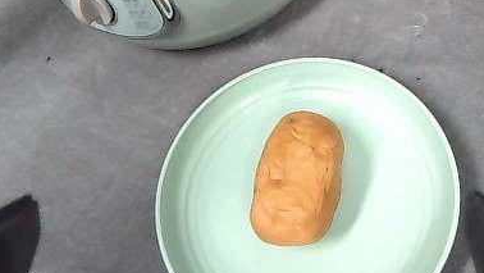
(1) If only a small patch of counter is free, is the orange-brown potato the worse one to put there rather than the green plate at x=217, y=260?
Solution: No.
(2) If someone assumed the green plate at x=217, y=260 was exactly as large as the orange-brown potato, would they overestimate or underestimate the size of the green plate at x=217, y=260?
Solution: Underestimate.
